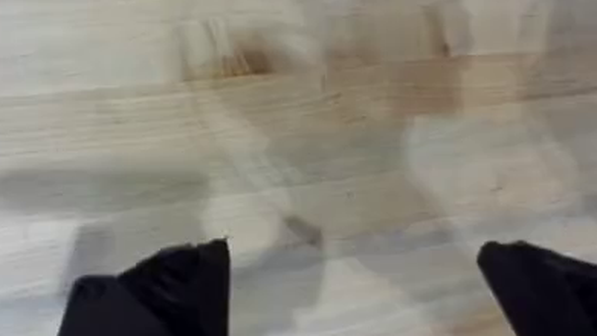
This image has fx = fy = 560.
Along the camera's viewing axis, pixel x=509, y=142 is 20.8 in out.
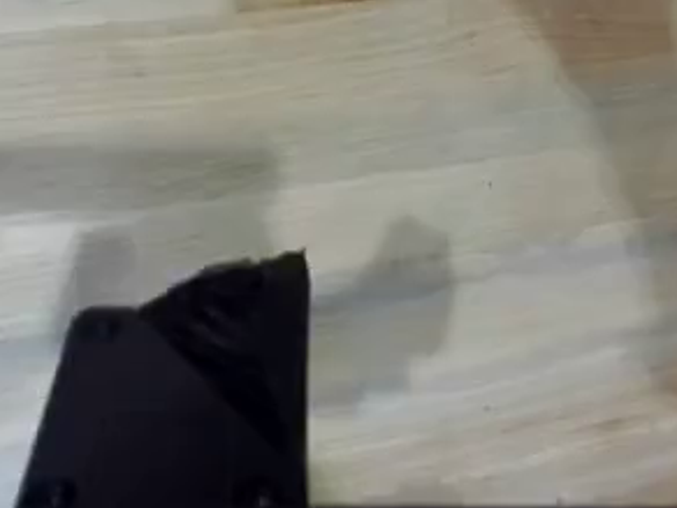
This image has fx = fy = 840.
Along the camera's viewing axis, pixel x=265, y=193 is 16.9 in out.
